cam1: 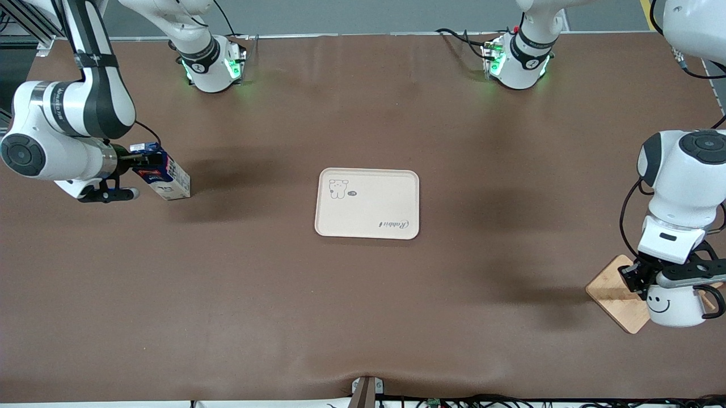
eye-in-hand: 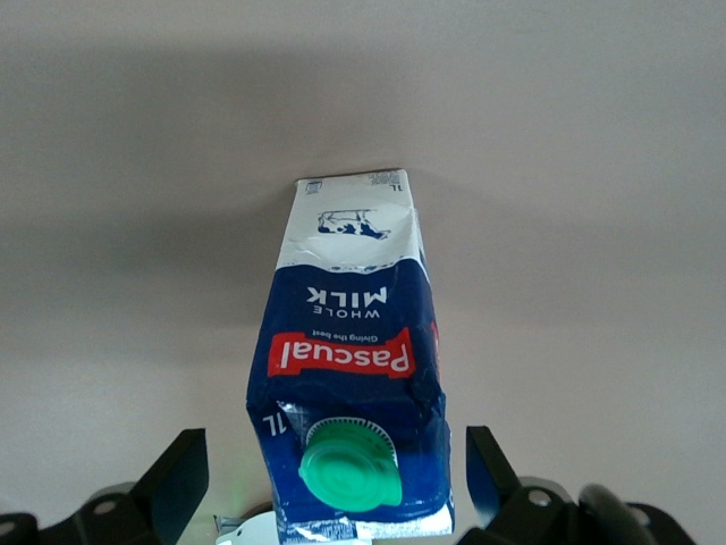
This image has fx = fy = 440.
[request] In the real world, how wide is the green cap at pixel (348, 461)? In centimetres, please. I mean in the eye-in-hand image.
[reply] 3.2 cm
